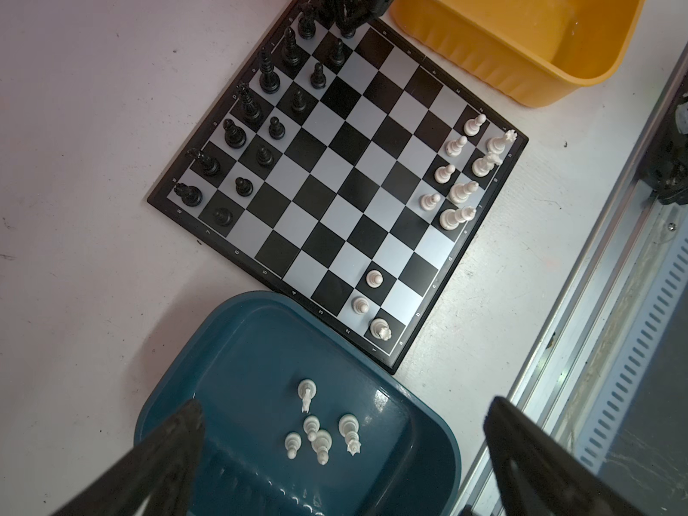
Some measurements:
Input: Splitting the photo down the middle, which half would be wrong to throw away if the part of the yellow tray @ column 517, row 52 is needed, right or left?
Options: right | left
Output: right
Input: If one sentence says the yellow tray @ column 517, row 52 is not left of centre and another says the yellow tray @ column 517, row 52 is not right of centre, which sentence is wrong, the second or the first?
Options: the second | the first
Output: the second
